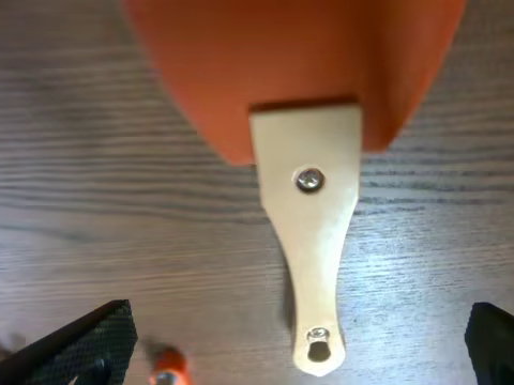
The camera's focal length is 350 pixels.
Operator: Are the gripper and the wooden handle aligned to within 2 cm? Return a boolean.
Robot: false
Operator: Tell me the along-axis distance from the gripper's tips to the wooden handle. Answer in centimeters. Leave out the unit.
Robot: 3.6
